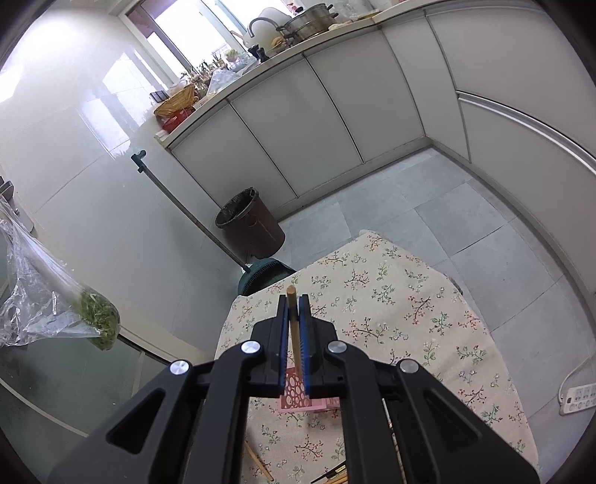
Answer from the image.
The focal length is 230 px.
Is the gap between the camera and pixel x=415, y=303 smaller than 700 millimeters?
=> Yes
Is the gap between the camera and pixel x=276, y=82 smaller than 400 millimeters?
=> No
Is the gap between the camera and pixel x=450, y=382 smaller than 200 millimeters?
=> No
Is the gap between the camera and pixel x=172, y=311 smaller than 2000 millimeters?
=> Yes
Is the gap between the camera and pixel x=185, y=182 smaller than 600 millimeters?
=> No
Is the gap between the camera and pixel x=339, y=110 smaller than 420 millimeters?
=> No
